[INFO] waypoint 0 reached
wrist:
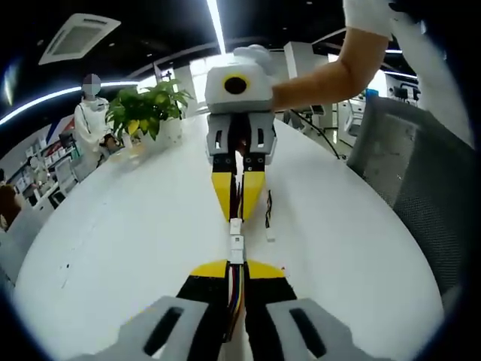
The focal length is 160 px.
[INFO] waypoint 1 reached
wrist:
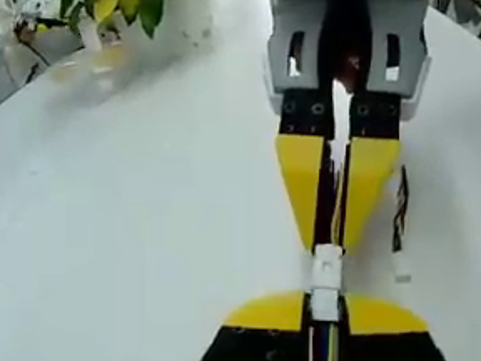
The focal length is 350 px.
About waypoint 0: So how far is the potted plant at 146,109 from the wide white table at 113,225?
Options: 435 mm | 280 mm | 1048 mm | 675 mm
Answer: 435 mm
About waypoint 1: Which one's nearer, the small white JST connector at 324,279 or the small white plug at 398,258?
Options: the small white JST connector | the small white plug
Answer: the small white JST connector
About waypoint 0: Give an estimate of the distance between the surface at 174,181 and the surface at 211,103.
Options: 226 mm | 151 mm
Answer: 226 mm
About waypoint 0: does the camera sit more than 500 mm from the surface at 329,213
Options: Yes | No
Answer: No
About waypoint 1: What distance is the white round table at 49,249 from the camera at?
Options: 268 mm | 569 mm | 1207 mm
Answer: 268 mm
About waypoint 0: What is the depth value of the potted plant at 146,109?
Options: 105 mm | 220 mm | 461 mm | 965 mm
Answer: 461 mm
